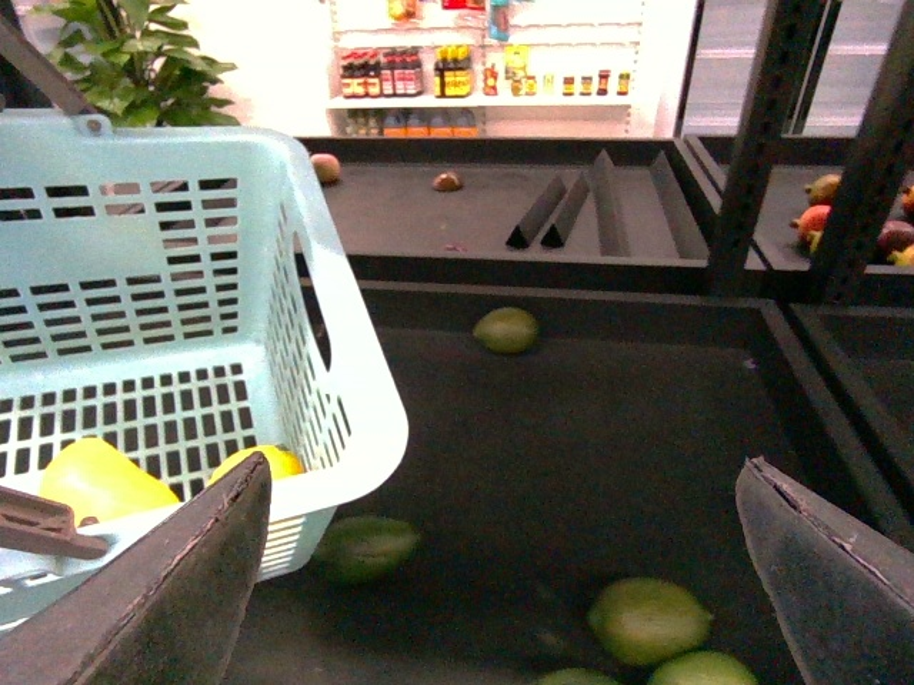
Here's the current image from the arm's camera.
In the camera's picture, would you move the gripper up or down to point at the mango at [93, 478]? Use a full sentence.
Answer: To line up on the mango at [93, 478], the camera view shows the gripper should go down.
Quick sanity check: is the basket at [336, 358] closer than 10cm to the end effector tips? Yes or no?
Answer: no
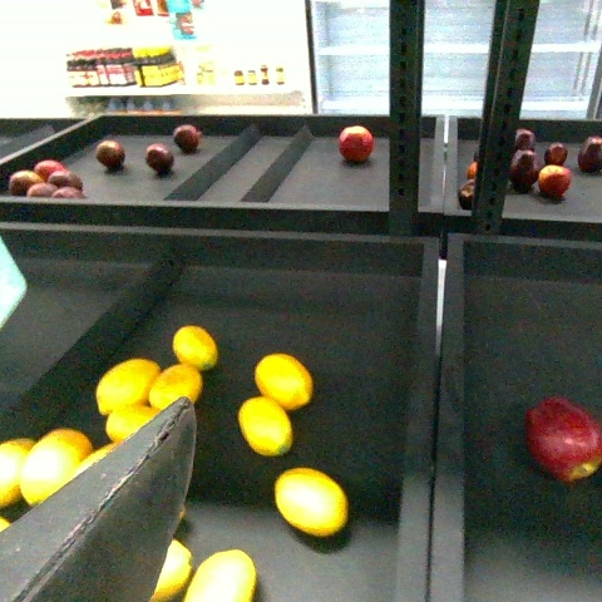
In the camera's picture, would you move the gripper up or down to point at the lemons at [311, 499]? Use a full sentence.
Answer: To line up on the lemons at [311, 499], the camera view shows the gripper should go down.
